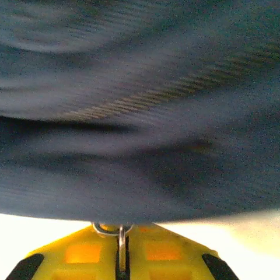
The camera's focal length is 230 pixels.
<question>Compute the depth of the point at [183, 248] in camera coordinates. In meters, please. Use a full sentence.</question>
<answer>The point at [183, 248] lies at roughly 0.067 meters from the camera.</answer>
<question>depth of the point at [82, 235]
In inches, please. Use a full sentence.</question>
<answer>The point at [82, 235] is at a depth of 2.8 inches.</answer>
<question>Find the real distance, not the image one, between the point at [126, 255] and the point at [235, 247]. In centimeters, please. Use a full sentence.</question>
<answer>The actual distance between the point at [126, 255] and the point at [235, 247] is close to 8.8 centimeters.</answer>
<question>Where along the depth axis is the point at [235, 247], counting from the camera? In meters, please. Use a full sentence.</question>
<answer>Along the camera's viewing axis, the point at [235, 247] is 0.128 meters out.</answer>
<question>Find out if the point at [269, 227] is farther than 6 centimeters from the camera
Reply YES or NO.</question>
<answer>YES</answer>
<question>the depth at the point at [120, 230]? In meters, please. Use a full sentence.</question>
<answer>The z-distance from the camera to the point at [120, 230] is 0.077 meters.</answer>
